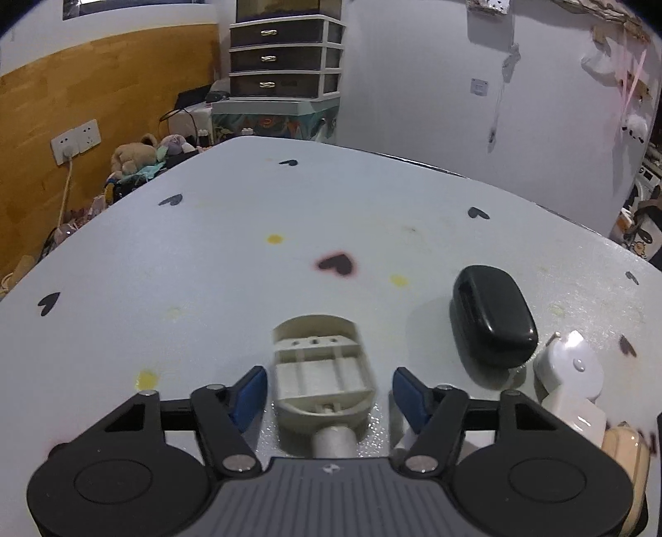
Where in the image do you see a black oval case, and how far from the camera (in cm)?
(492, 316), 16.5 cm

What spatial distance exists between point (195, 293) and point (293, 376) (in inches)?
4.41

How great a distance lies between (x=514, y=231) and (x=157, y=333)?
0.360 m

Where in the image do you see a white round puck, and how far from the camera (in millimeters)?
(573, 366), 146 millimeters

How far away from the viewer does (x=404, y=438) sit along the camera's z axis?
14.2cm

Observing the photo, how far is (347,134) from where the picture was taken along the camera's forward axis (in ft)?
3.333

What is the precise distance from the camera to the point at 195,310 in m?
0.198

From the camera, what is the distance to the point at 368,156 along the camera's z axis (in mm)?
421

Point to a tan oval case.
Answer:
[625,450]

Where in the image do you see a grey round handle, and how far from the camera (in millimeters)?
[325, 380], 141 millimeters

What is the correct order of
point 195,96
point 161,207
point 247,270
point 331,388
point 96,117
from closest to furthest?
point 331,388, point 247,270, point 161,207, point 96,117, point 195,96

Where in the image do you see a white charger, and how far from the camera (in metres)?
(579,413), 0.120 metres

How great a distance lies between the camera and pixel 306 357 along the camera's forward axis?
0.151m

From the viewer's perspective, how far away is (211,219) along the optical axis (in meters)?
0.278

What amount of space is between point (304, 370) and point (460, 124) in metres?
1.032

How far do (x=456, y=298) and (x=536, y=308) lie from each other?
0.296 ft

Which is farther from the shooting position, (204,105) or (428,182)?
(204,105)

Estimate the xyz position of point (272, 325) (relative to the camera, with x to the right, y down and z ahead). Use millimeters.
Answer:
(-36, 15, 193)

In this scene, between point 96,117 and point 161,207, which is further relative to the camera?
point 96,117

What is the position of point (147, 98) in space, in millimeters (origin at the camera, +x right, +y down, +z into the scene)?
(-611, -679, 732)

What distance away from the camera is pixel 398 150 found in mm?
988

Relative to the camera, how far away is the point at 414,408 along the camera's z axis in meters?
0.111
